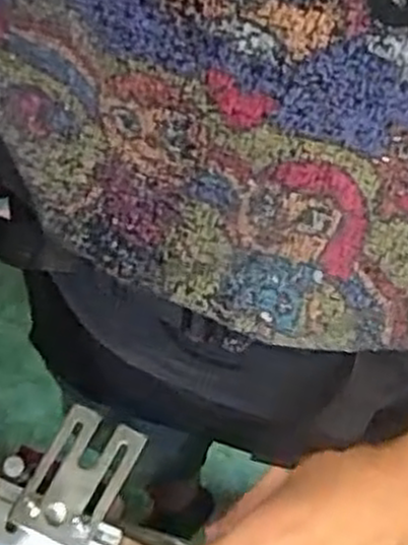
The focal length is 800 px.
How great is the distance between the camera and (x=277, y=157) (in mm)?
243

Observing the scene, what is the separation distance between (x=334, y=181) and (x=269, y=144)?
23 millimetres

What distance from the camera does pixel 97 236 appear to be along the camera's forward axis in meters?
0.299

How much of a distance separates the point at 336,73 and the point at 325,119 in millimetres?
15

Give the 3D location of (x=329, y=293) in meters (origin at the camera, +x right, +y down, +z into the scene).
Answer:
(0.043, 0.007, 0.273)

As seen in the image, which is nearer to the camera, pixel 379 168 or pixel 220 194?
pixel 379 168

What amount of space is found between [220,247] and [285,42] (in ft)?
0.262

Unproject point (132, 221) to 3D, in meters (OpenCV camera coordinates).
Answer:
(-0.026, -0.018, 0.291)

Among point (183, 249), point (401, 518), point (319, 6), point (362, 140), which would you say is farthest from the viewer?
point (401, 518)

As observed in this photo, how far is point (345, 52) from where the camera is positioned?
0.213 meters

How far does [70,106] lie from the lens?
287 mm

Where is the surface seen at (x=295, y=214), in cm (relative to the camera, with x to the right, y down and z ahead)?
(3.0, -1.8, 25.7)

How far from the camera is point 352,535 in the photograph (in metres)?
0.363

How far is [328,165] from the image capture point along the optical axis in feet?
0.795

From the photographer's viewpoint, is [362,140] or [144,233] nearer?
[362,140]

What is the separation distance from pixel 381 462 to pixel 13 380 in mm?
1241

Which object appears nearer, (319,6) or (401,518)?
(319,6)

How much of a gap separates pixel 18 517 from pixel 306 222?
0.296 metres

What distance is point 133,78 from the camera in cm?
25.3

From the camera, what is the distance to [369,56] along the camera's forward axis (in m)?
0.209

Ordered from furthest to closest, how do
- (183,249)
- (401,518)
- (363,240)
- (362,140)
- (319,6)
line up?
(401,518)
(183,249)
(363,240)
(362,140)
(319,6)

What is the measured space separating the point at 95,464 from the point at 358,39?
33.3 cm

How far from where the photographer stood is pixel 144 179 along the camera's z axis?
0.283m
